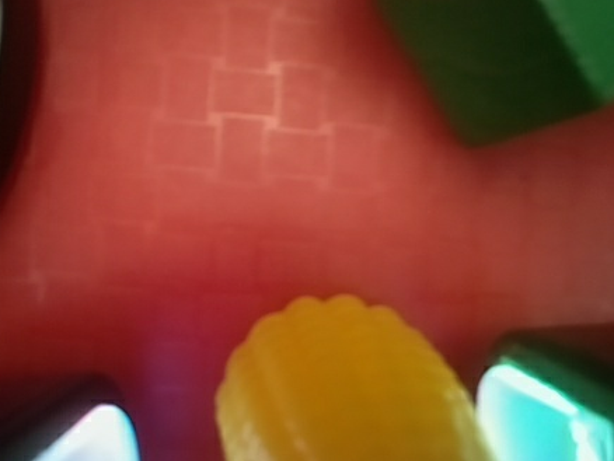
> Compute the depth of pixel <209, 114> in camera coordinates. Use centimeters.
6.7 cm
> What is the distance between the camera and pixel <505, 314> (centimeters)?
7.2 cm
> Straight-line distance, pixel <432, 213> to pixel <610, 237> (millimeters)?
31 mm
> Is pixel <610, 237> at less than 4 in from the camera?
yes
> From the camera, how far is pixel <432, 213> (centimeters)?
7.0 cm
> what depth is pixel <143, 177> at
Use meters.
0.066 m
